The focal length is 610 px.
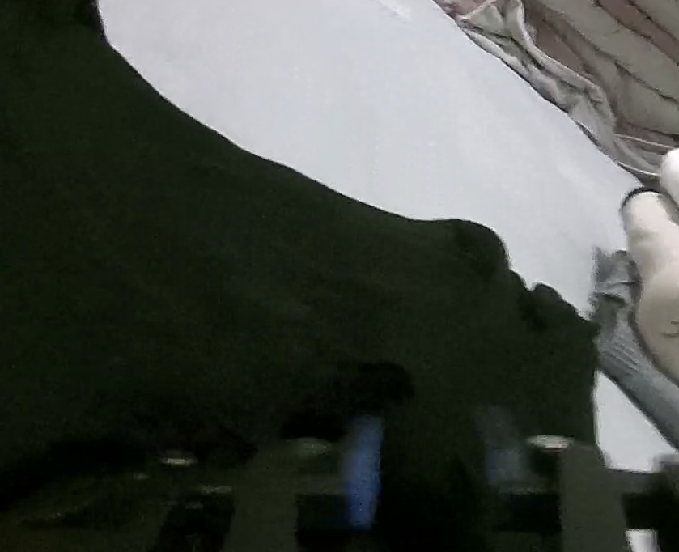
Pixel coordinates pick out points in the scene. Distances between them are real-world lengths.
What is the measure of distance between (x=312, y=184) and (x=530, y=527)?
0.507 feet

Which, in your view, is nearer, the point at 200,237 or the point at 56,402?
the point at 56,402

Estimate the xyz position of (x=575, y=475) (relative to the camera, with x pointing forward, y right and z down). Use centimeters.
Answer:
(8.4, 3.5, 3.1)

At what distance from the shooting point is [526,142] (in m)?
0.509

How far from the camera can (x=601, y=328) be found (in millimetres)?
304

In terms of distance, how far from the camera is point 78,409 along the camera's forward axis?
0.360 ft

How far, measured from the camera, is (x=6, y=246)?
0.390ft

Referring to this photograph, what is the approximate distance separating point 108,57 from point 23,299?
114mm

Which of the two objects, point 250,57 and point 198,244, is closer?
point 198,244

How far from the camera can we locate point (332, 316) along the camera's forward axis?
167mm

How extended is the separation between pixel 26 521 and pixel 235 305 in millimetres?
83

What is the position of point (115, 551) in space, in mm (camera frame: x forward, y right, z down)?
(71, -31, 36)

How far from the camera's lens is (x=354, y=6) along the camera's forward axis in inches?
18.30

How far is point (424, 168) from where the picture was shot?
0.315 metres

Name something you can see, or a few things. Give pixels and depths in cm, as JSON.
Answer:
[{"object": "black garment", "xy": [27, 219], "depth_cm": 12.7}]

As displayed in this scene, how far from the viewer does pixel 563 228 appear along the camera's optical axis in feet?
1.342

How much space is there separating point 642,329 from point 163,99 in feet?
0.821

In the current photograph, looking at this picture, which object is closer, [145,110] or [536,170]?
[145,110]
